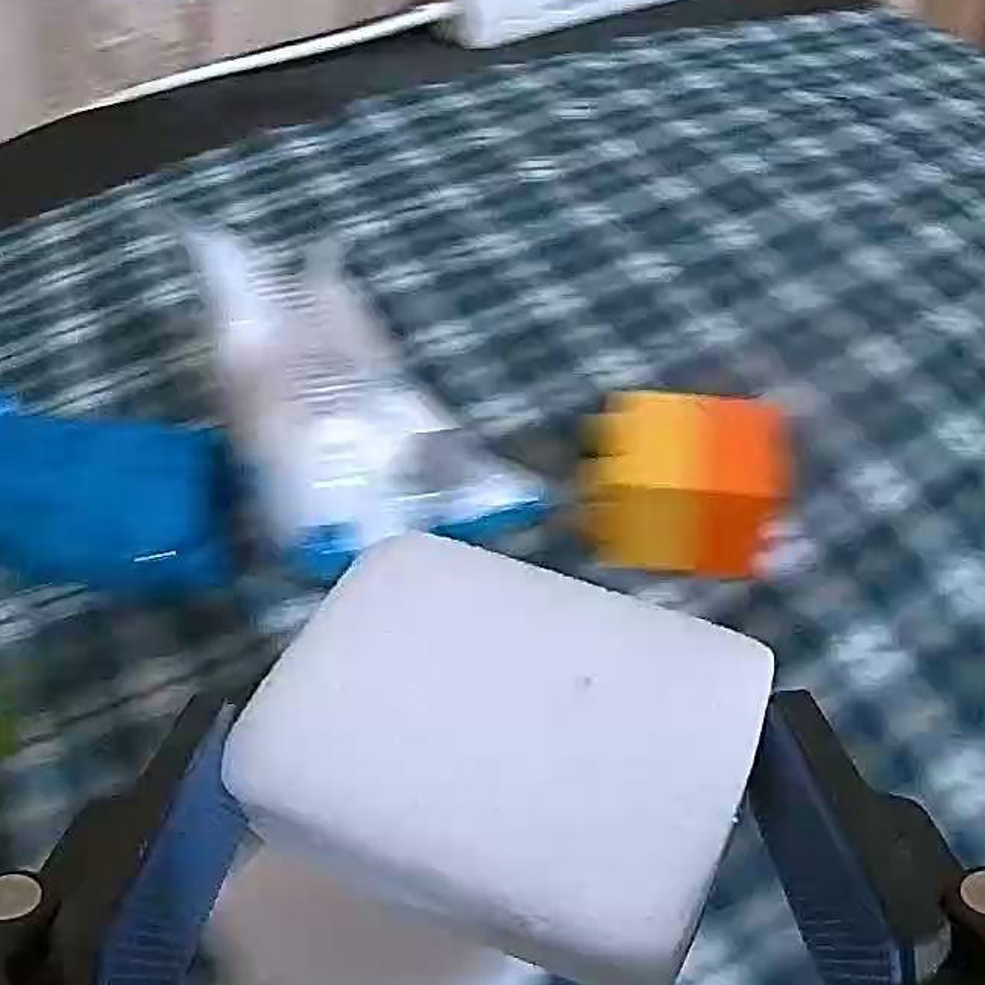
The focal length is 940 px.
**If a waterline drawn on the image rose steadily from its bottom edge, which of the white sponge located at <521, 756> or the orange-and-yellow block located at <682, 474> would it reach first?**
the white sponge

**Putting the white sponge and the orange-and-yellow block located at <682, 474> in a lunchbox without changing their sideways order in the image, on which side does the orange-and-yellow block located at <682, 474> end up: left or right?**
right

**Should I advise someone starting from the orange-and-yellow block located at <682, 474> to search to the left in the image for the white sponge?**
yes

